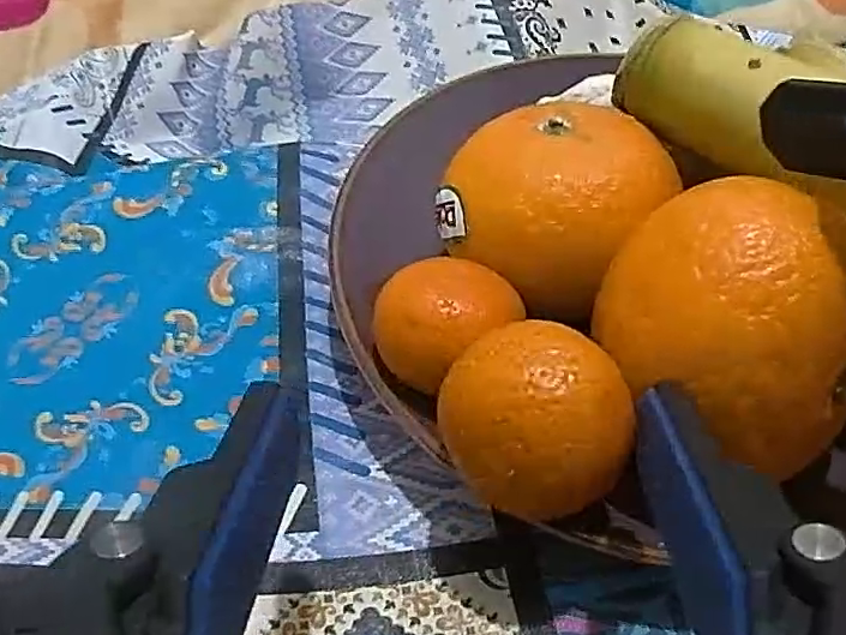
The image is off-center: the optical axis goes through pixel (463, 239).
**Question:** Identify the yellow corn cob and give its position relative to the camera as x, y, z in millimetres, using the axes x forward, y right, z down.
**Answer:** 172, 58, -29

